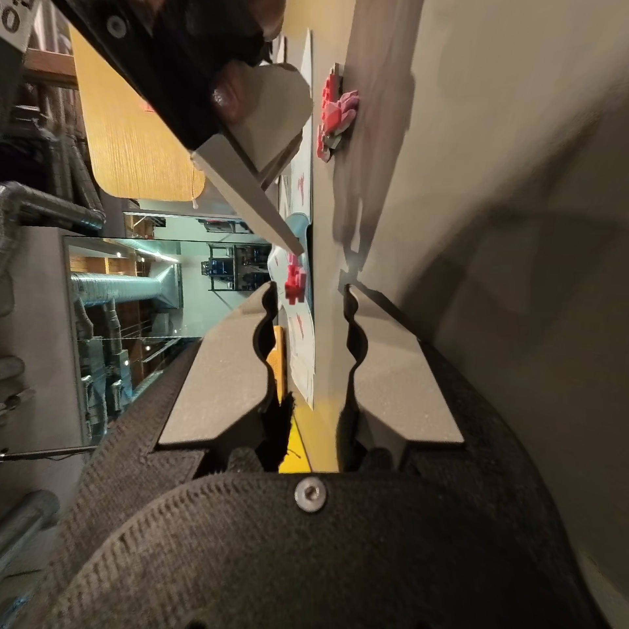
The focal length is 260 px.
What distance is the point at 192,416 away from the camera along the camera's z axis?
0.224 ft

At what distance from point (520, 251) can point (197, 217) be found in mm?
4445

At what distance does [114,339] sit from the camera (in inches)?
150.35

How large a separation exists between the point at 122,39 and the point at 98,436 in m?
4.53

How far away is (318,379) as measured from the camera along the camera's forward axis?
255 millimetres

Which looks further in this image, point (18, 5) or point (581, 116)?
point (18, 5)

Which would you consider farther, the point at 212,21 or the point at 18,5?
the point at 18,5

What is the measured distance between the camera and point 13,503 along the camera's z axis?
2516 mm

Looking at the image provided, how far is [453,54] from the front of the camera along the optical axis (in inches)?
3.40

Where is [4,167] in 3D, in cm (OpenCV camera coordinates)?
(-309.5, -146.8, 263.7)

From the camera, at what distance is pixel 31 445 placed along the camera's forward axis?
2514 millimetres

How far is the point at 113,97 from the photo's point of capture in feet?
1.64

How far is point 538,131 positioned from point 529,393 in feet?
0.20

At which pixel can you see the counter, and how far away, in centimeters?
(476, 170), 7.8 centimeters

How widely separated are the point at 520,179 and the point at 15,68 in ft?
0.72

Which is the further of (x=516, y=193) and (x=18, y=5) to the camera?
(x=18, y=5)

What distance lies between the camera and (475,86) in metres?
0.08

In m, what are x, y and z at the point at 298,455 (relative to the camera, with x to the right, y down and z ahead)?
(-0.018, 0.162, 0.303)
